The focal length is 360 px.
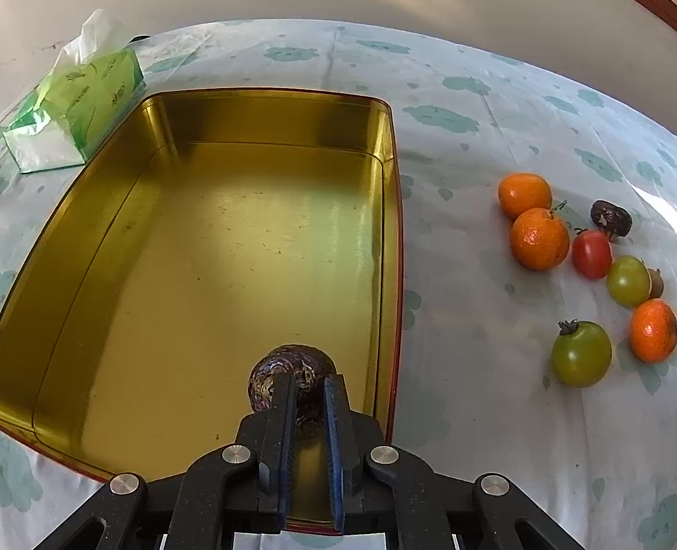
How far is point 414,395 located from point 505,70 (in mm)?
466

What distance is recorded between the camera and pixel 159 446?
13.6cm

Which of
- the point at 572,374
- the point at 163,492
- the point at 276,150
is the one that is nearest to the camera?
the point at 163,492

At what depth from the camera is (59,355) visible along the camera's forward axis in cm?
15.1

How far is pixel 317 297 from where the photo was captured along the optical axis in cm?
18.8

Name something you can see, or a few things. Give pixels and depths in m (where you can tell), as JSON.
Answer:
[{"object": "dark wrinkled fruit", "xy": [288, 362], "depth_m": 0.124}, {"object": "green tissue pack", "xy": [82, 121], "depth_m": 0.222}, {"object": "gold tin", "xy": [391, 186]}]

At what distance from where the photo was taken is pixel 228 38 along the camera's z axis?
1.314ft

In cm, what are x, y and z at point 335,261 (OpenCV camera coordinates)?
(-0.2, -0.7, 20.2)

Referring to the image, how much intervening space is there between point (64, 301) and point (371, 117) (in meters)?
0.223

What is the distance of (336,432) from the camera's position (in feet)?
0.276

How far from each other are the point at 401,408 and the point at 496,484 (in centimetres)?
9.5

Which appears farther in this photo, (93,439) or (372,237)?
(372,237)

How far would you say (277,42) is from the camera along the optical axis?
0.387 meters

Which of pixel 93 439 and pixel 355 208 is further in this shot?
pixel 355 208

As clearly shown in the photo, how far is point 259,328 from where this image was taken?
175 mm

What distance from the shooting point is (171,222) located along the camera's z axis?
8.21 inches

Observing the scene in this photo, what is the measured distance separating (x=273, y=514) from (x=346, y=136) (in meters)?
0.234

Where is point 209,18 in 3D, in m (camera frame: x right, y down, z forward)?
(-0.260, -0.555, 0.595)
